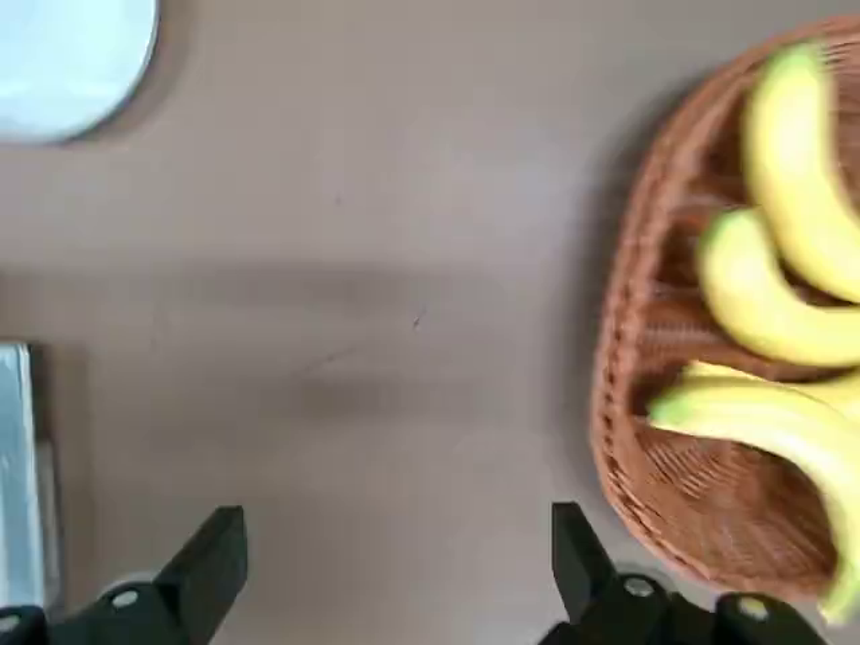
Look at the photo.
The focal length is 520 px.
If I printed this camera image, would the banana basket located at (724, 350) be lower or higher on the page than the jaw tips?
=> Higher.
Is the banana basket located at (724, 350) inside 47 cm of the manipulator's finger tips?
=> Yes.
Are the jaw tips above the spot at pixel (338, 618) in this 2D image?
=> Yes.
